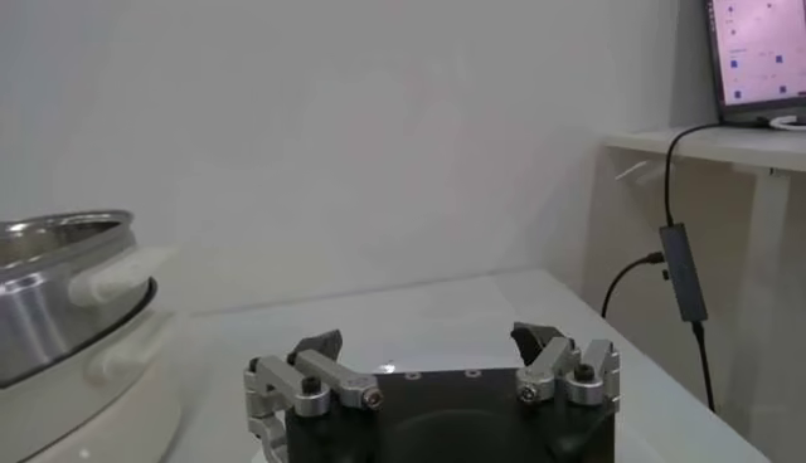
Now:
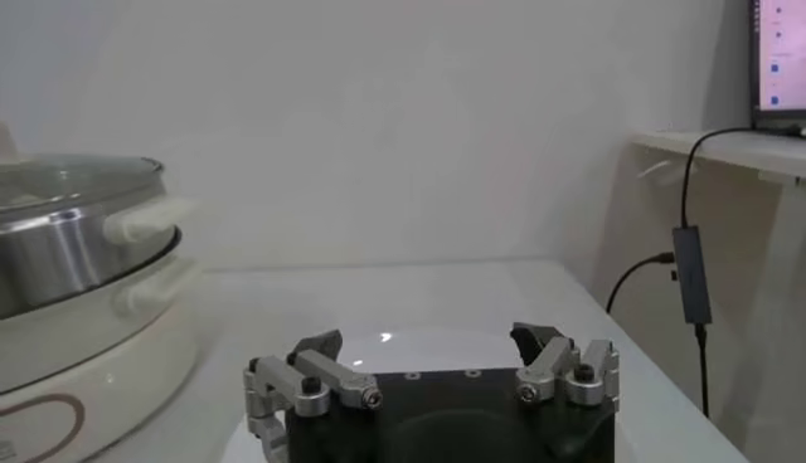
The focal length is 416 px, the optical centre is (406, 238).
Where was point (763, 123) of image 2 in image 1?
[730, 118]
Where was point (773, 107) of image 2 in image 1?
[737, 101]
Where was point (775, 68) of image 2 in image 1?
[734, 64]
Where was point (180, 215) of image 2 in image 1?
[154, 266]
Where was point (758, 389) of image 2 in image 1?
[759, 379]
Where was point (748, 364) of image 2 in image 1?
[746, 355]
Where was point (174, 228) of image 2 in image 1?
[148, 280]
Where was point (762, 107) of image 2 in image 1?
[727, 102]
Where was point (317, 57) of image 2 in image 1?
[286, 88]
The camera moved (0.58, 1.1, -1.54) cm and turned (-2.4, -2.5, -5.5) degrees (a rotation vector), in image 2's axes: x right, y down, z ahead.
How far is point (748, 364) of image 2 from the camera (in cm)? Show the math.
Same point in image 1: (746, 355)
Lens distortion: small
Without the rotation = (746, 355) rotated by (2.4, 2.5, 5.5) degrees = (760, 374)
Shift in x = 760 − 748 = 12 px
Pixels from centre = 760 − 406 = 354 px
Depth = (focal length × move right − pixels from centre × move ahead) ÷ shift = (416 × 0.58 − 354 × (-1.54)) ÷ 12 = (241.28 − (-545.16)) ÷ 12 = 786.44 ÷ 12 = 65.5 cm
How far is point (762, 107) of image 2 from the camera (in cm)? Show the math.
Same point in image 1: (727, 102)
Lens distortion: small
Without the rotation = (727, 102) rotated by (2.4, 2.5, 5.5) degrees = (775, 111)
Shift in x = 775 − 762 = 13 px
Pixels from centre = 775 − 406 = 369 px
Depth = (focal length × move right − pixels from centre × move ahead) ÷ shift = (416 × 0.58 − 369 × (-1.54)) ÷ 13 = (241.28 − (-568.26)) ÷ 13 = 809.54 ÷ 13 = 62.3 cm
